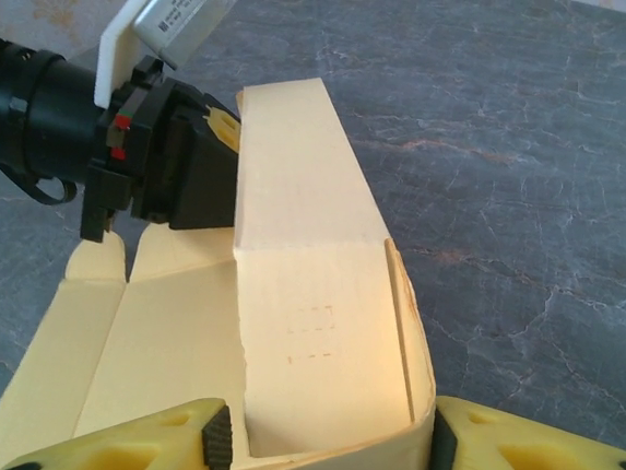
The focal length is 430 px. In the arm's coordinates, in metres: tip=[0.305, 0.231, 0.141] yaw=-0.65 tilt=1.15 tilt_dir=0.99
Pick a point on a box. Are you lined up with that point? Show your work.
Box: pixel (302, 314)
Going straight down, the gripper lands at: (328, 417)
Offset right in the image ≈ -0.004 m
Offset up in the image ≈ 0.018 m
Image right, in the arm's axes = (cos(yaw), sin(yaw)) = (cos(-0.65), sin(-0.65)) = (0.796, -0.605)
Image up, in the arm's axes = (-sin(yaw), cos(yaw)) = (0.605, 0.796)
Move = offset right × image right + offset up × image up = -0.004 × (0.796, -0.605) + 0.018 × (0.605, 0.796) = (0.008, 0.017) m
Target = tip + move = (0.305, 0.231) + (0.008, 0.017) = (0.313, 0.248) m
Distance to move = √(0.008² + 0.017²) = 0.019 m
Lined up (within 0.02 m)? 0.019 < 0.02, so yes
